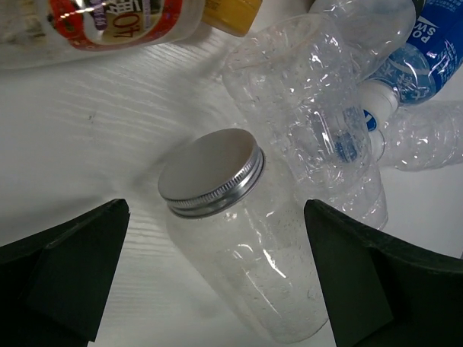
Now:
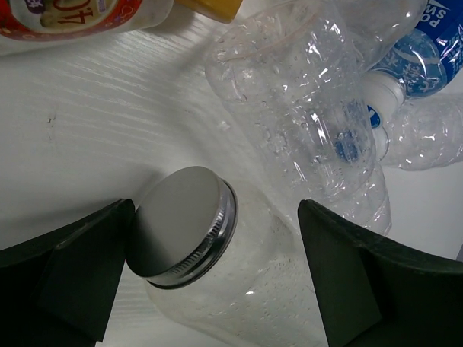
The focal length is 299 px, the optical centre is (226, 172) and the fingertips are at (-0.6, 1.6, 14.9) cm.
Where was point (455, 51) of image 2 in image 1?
[443, 64]
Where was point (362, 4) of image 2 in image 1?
[360, 23]
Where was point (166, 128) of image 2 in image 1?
[185, 127]
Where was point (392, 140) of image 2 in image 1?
[388, 143]
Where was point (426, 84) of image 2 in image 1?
[418, 93]
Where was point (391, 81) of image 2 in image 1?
[386, 89]
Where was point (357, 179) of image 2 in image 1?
[355, 173]
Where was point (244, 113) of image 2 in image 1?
[257, 112]
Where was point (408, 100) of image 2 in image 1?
[402, 106]
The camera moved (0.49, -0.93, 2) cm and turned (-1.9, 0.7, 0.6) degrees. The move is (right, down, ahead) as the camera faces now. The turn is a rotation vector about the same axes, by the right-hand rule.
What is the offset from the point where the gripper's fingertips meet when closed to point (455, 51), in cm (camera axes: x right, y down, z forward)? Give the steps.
Match in image 1: (443, 64)
Lens distortion: small
Without the rotation = (443, 64) rotated by (1.9, -0.7, -0.6) degrees = (439, 51)
Shift in x = 439 - 455 = -16 px
Pixels from centre = 439 - 226 = 213 px
Depth = (focal length * move right - pixels from centre * move ahead) / shift = (299 * 0.49 - 213 * 2) / (-16) = (146.51 - 426) / (-16) = -279.49 / (-16) = 17.5 cm
Right of the camera: about 13.6 cm
Down from the camera: about -7.2 cm
From the fingertips = (right, down, depth) - fingertips = (13.6, -7.2, 17.5) - (-0.6, 1.6, 14.9) = (14.2, -8.8, 2.6) cm
If I closed now, would that point be between the fingertips? no
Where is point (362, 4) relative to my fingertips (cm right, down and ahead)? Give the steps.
Match in image 1: (360, 23)
Lens distortion: small
Without the rotation = (360, 23) rotated by (1.9, -0.7, -0.6) degrees = (356, 10)
Shift in x = 356 - 362 = -6 px, too small to triangulate
Depth by eye: about 13.9 cm
Right of the camera = (x - centre x) * depth / focal length = (362 - 226) * 13.9 / 299 = 6.3 cm
Down from the camera = (y - centre y) * depth / focal length = (4 - 172) * 13.9 / 299 = -7.8 cm
From the fingertips = (right, down, depth) - fingertips = (6.3, -7.8, 13.9) - (-0.6, 1.6, 14.9) = (6.9, -9.4, -1.0) cm
If I closed now, would that point be between the fingertips? no
